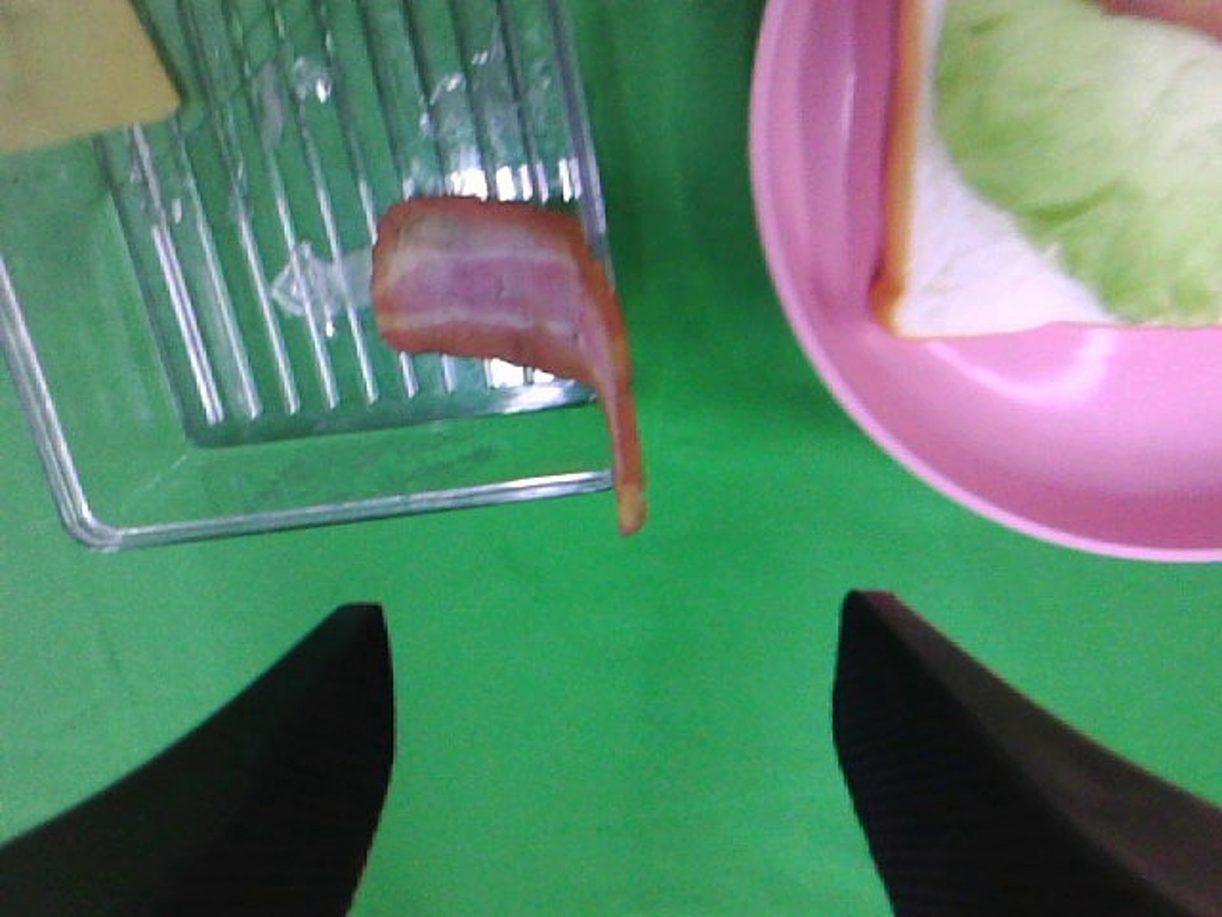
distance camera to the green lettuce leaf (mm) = 208
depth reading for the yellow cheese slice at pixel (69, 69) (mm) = 209
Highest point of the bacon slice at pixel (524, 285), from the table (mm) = 52
